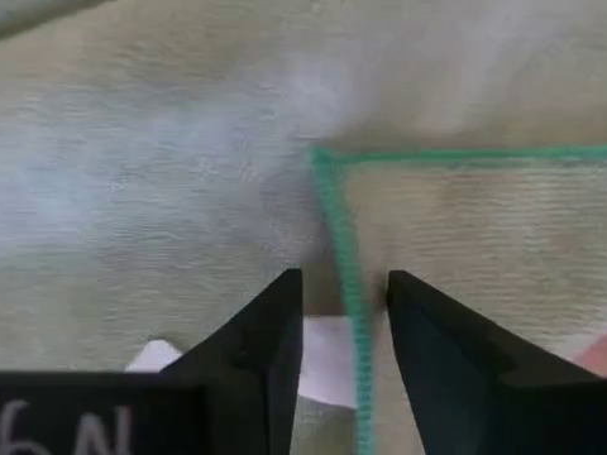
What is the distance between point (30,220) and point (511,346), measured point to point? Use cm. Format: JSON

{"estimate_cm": 12.3}

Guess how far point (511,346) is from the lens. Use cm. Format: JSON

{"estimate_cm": 6.9}

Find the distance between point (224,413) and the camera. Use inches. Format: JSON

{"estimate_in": 1.8}

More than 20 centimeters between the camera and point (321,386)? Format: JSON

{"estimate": false}

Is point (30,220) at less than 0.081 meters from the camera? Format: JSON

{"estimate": false}

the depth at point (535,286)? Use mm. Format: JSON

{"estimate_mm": 118}

